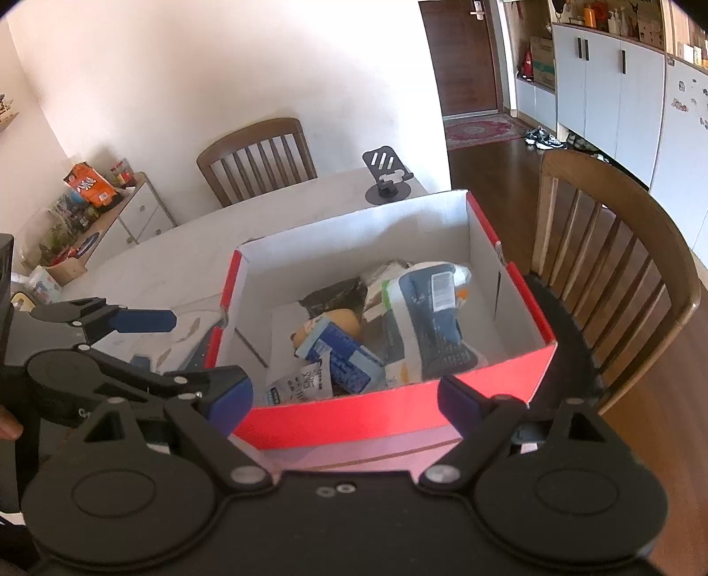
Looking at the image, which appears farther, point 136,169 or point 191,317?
point 136,169

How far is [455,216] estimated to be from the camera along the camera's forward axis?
34.6cm

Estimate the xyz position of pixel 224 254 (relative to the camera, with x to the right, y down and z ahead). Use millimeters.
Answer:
(-226, -89, 571)

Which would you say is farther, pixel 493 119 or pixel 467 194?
pixel 493 119

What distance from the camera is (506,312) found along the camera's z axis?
0.910 feet

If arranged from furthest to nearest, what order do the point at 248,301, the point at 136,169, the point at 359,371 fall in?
the point at 136,169 → the point at 248,301 → the point at 359,371

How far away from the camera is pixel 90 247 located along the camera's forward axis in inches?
33.31

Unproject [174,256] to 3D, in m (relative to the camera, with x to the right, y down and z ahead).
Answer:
(-0.370, -0.100, 0.635)

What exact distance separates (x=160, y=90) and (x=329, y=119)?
70.6cm

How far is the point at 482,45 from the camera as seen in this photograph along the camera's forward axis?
2.049m

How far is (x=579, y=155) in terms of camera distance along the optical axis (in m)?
0.448

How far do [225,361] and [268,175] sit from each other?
45.57 inches

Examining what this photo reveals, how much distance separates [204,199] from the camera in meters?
1.335

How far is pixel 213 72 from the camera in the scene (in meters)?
0.945

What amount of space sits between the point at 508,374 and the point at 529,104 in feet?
9.383

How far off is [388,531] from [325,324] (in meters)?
0.286

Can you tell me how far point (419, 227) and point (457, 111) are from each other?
2866 millimetres

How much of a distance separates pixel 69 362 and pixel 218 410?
96 mm

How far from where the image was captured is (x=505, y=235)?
4.742 feet

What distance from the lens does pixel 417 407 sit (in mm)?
232

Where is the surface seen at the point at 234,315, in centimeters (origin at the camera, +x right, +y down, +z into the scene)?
(-11.5, 1.3, 32.3)

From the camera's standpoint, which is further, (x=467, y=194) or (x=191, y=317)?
(x=191, y=317)

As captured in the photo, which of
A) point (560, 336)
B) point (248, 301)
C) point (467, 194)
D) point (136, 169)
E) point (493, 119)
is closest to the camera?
point (467, 194)
